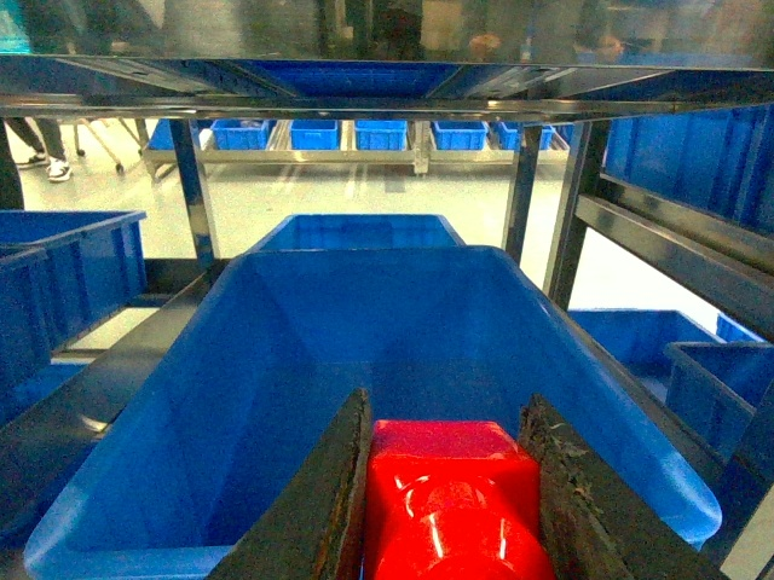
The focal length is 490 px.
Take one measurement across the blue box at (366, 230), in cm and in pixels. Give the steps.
True span ~ 33.4 cm
Edges: (269, 232), (453, 229)
Span in pixels = sqrt((453 - 269)**2 + (232 - 229)**2) = 184 px
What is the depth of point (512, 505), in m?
0.080
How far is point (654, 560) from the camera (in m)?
0.062
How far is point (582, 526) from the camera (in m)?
0.067
